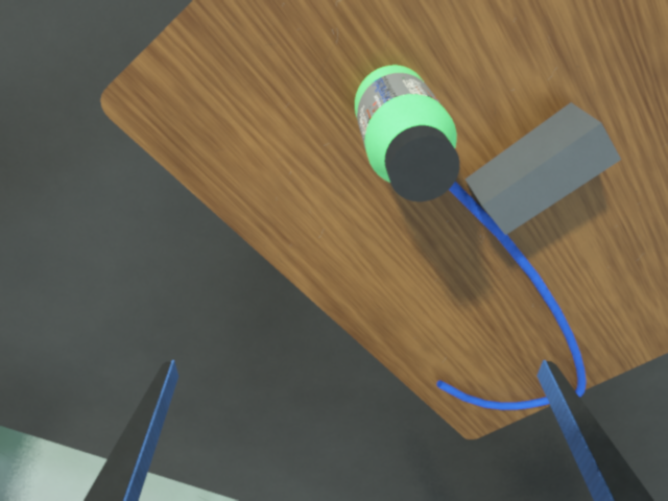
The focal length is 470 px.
the block at (543, 167) camera range - 10.2 inches
the bottle at (407, 134) camera distance - 7.6 inches
deeper object, the point at (496, 462) vs the point at (323, 72) - The point at (496, 462)
spatial distance the point at (496, 462) to the block at (543, 167) - 14.5 inches
measured depth of the point at (403, 384) - 16.3 inches
the bottle at (407, 134) distance from the point at (390, 463) - 15.8 inches
depth reading for the point at (390, 463) - 19.2 inches
